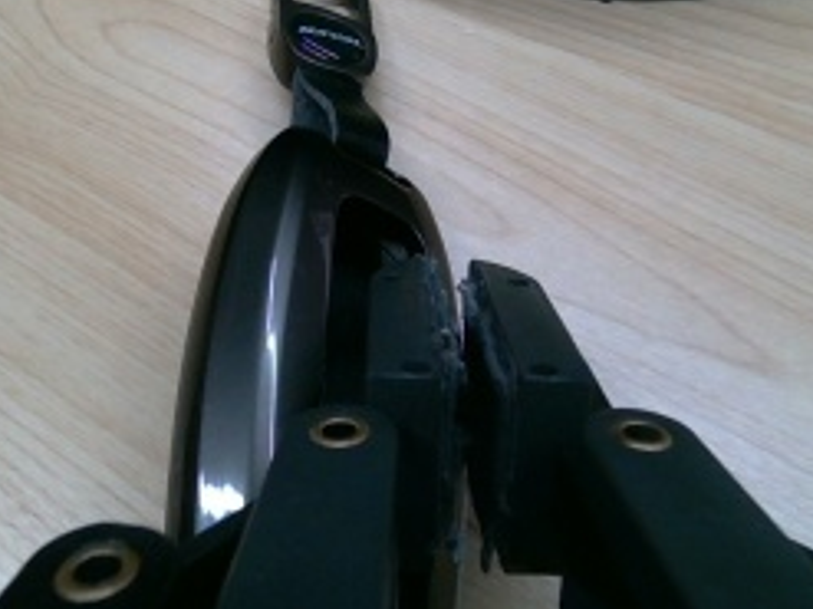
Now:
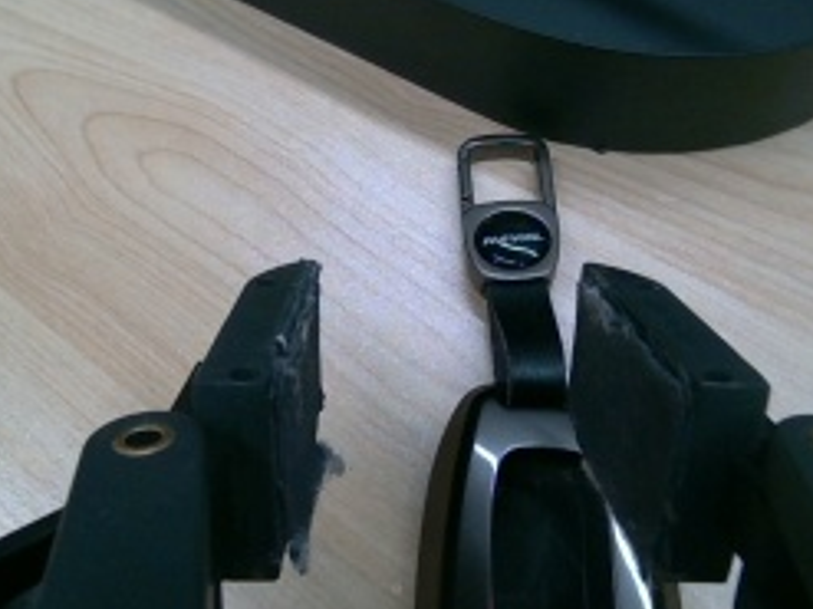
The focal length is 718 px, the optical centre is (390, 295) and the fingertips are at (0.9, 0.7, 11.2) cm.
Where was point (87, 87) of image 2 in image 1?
out of view
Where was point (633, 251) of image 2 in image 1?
[653, 93]
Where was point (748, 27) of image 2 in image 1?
out of view
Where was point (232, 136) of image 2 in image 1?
[206, 3]
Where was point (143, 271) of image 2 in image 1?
[116, 139]
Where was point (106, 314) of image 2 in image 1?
[77, 183]
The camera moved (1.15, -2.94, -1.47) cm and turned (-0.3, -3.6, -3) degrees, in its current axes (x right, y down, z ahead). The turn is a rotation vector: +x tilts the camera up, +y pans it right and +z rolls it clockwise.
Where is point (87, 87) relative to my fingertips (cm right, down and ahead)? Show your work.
Match in image 1: out of view, so can't triangulate
Depth by eye ≈ 19.2 cm
Right of the camera = (x - centre x) * depth / focal length = (87 - 390) * 19.2 / 718 = -8.1 cm
Down from the camera = (y - centre y) * depth / focal length = (87 - 295) * 19.2 / 718 = -5.6 cm
Offset = (right, down, depth) - fingertips = (-8.1, -5.6, 19.2) - (0.9, 0.7, 11.2) = (-9.0, -6.3, 8.0) cm
Between the fingers? no
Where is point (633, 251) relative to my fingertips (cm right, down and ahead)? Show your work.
Match in image 1: (653, 93)
Lens distortion: small
With the camera's turn undone = (653, 93) rotated by (0.3, 3.6, 3) degrees = (717, 99)
Parallax in y = 99 - 251 = -152 px
Pixels from centre = 99 - 295 = -196 px
Depth = (focal length * move down - pixels from centre * move ahead) / parallax = (718 * (-2.94) - (-196) * (-1.47)) / (-152) = (-2110.92 - 288.12) / (-152) = -2399.04 / (-152) = 15.8 cm
Right of the camera = (x - centre x) * depth / focal length = (633 - 390) * 15.8 / 718 = 5.3 cm
Down from the camera = (y - centre y) * depth / focal length = (251 - 295) * 15.8 / 718 = -1.0 cm
Offset = (right, down, depth) - fingertips = (5.3, -1.0, 15.8) - (0.9, 0.7, 11.2) = (4.4, -1.7, 4.6) cm
Between the fingers? no
